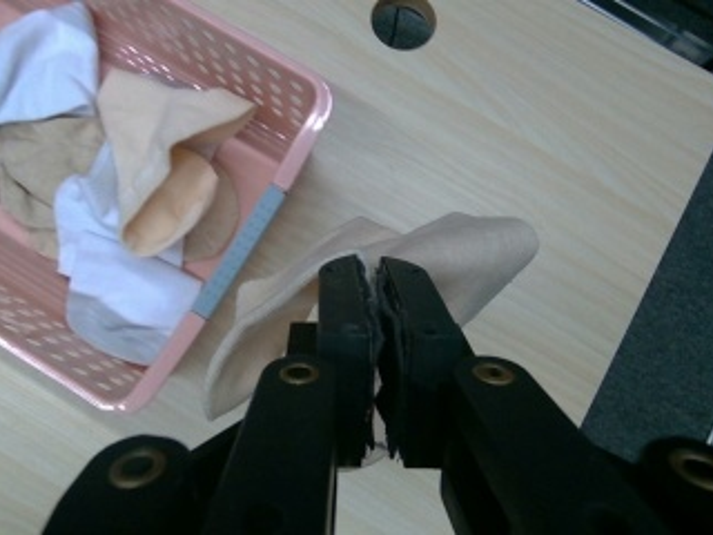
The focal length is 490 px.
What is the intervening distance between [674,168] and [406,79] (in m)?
0.212

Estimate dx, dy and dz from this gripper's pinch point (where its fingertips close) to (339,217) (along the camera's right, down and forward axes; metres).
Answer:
(-0.014, -0.042, 0.234)

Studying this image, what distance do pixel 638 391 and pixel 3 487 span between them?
3.628ft

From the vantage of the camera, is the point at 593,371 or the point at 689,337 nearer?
the point at 593,371

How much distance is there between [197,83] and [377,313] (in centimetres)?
31.3

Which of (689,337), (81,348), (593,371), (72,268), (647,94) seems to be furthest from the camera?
(689,337)

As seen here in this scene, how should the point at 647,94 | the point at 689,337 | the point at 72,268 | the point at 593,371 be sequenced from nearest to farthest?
the point at 72,268
the point at 593,371
the point at 647,94
the point at 689,337

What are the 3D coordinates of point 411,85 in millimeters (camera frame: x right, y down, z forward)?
(40, -136, 364)

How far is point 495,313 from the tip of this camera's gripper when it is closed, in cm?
25.7

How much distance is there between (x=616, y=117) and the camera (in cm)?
37.6

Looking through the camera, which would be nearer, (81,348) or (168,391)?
(81,348)

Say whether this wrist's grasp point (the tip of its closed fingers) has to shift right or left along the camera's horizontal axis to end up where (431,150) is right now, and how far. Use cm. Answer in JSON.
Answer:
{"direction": "right", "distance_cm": 5.2}

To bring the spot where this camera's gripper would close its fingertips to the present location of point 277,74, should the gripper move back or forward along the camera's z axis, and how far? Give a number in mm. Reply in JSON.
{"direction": "forward", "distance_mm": 169}

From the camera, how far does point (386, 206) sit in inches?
13.82

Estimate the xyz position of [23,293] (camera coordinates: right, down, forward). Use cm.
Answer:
(-22.5, 1.7, 31.2)

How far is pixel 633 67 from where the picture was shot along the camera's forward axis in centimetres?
38.2

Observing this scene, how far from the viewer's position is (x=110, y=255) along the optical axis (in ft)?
1.013

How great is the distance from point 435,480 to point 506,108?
0.894 ft

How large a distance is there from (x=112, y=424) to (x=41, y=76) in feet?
0.789

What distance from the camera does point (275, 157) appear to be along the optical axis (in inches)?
13.62

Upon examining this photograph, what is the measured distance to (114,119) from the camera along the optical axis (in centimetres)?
30.1

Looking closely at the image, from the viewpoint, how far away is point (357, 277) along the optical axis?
0.345 feet

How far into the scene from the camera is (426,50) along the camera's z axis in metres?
0.368

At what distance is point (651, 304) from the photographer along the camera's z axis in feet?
3.483

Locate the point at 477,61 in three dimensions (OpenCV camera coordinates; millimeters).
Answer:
(91, -156, 371)

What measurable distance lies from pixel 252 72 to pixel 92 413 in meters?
0.247

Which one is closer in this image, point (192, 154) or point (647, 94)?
point (192, 154)
